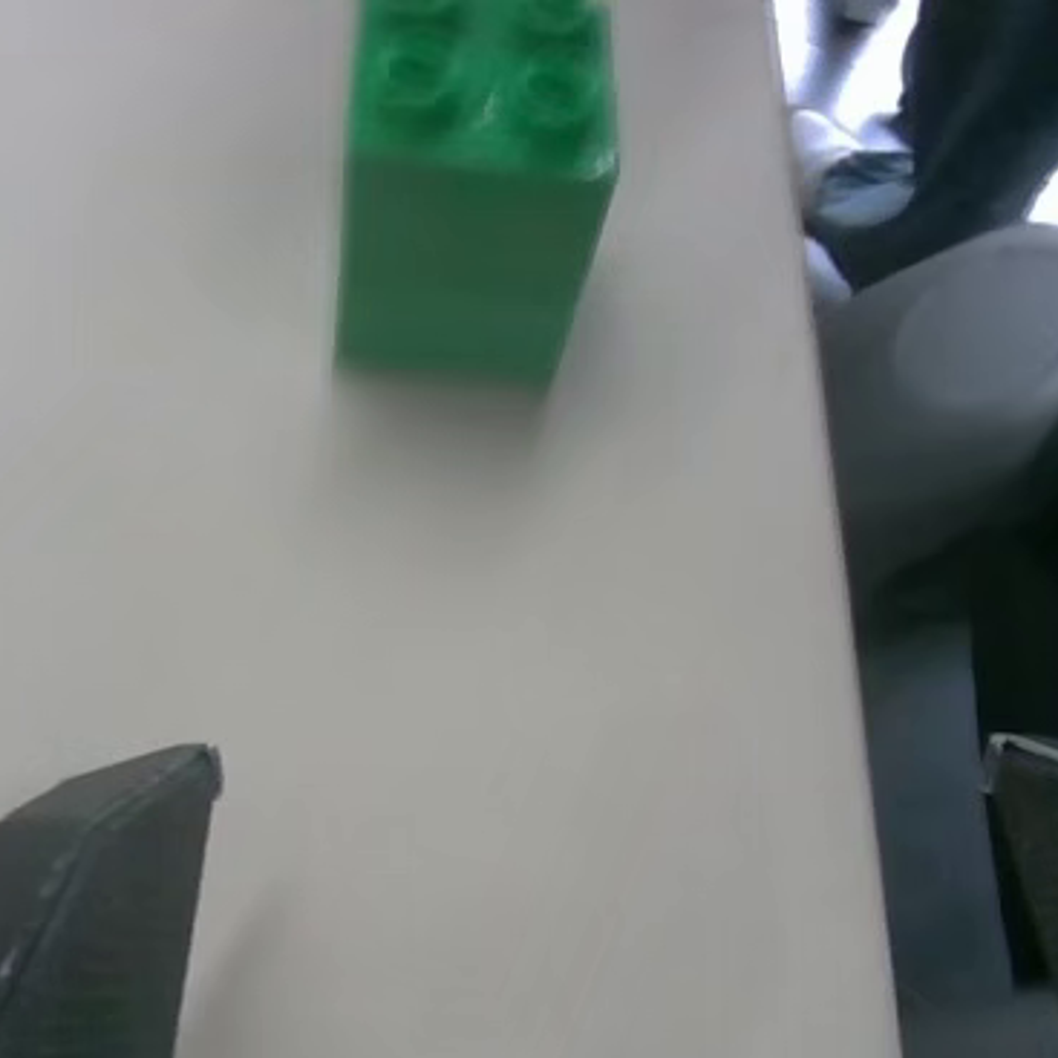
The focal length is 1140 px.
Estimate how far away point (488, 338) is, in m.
0.146
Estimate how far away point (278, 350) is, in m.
0.153
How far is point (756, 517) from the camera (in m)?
0.149
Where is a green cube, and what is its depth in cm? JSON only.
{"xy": [479, 177], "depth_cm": 12.4}
